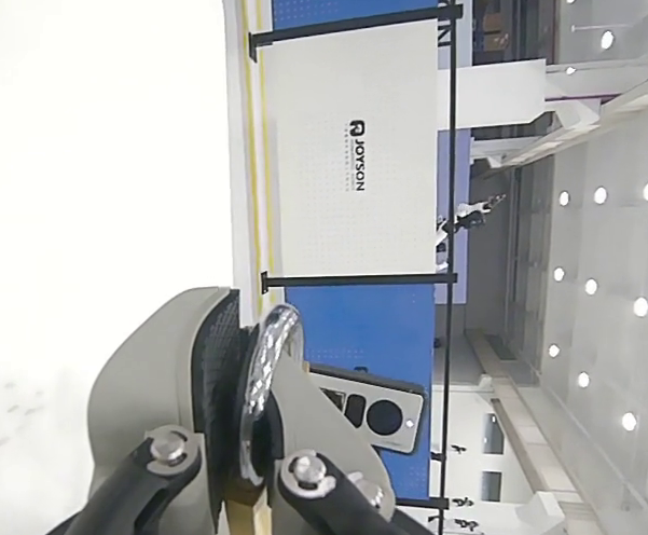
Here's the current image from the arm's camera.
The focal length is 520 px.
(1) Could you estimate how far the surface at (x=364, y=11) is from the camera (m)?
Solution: 3.03 m
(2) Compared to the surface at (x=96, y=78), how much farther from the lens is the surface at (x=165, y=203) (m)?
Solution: 0.11 m
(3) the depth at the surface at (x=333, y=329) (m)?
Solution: 3.18 m
